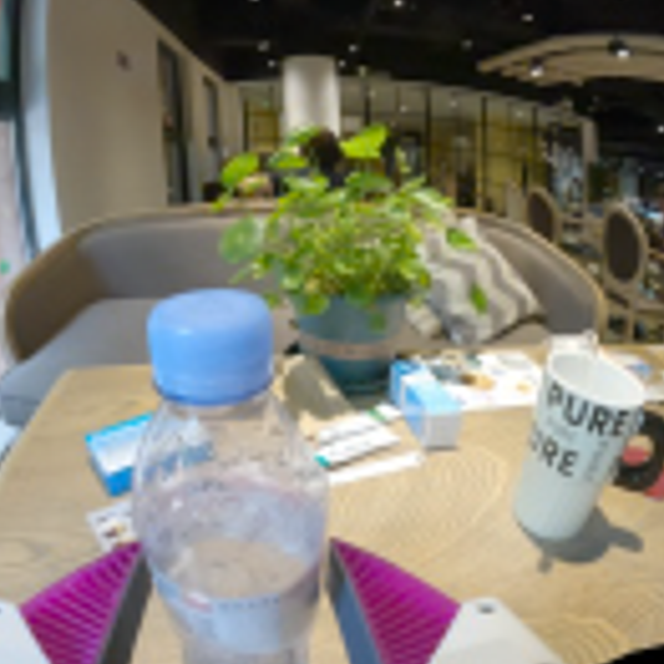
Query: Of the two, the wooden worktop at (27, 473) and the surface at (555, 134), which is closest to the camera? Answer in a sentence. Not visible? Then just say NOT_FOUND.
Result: The closer one is the wooden worktop at (27, 473).
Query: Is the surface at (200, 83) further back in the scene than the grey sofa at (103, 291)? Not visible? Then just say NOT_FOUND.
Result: Yes.
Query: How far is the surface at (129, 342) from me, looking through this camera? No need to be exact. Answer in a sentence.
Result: Its depth is about 1.08 metres.
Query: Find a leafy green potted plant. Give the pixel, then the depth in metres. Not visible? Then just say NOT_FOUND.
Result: (342, 255), 0.44 metres
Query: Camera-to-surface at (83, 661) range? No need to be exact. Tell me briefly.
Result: Somewhere near 0.06 metres.
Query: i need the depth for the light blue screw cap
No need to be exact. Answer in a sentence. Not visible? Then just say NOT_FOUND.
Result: I'd estimate 0.09 metres.
